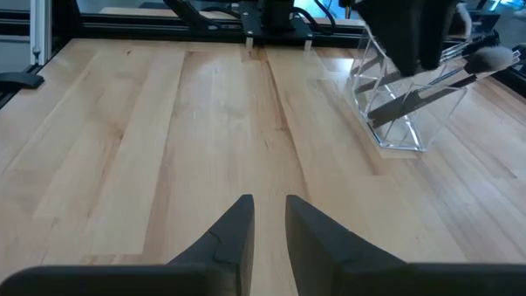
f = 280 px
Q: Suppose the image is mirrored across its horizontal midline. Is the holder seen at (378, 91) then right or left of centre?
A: right
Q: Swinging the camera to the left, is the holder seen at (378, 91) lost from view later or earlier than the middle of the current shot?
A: earlier
